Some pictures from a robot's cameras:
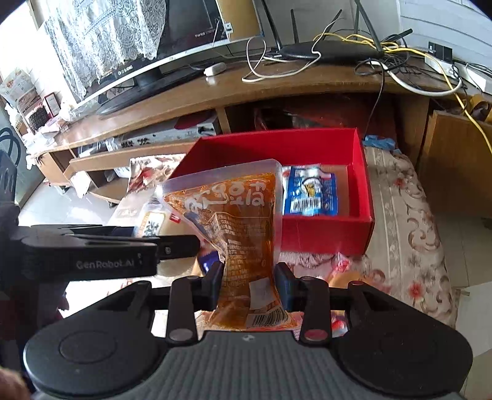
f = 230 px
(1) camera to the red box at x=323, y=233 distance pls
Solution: 9.3 inches.
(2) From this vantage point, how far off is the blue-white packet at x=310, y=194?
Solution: 11.4 inches or so.
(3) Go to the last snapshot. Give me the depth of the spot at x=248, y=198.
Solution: Depth: 5.0 inches.
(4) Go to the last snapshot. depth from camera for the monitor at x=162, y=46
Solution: Maybe 19.3 inches.
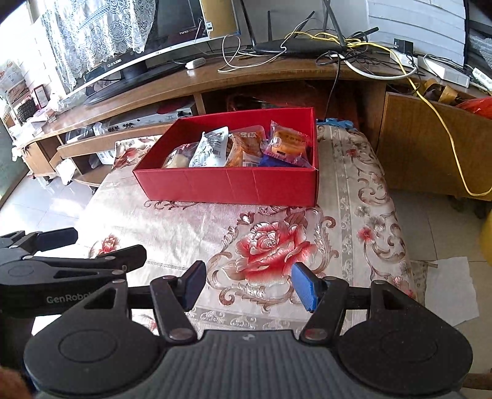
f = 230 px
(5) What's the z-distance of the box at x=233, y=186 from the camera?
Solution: The box at x=233, y=186 sits about 12.3 inches away.
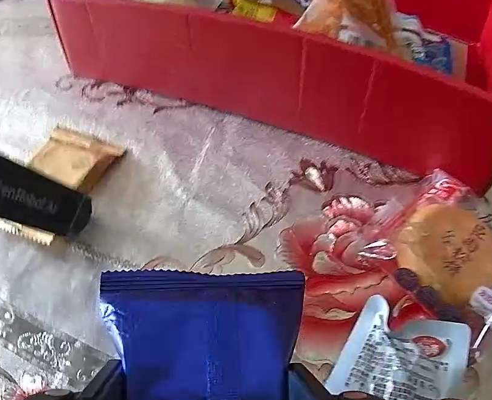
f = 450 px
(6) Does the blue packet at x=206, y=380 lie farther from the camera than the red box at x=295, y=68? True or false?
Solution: false
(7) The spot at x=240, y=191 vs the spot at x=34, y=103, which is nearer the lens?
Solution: The spot at x=240, y=191 is nearer.
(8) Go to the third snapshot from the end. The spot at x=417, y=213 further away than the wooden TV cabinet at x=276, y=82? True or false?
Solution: false
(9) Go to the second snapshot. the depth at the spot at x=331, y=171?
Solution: The camera is 14.0 inches from the spot at x=331, y=171.
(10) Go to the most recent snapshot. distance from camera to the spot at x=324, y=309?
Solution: That's 7.9 inches.
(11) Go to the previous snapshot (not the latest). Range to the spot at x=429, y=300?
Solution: 15.6 inches.
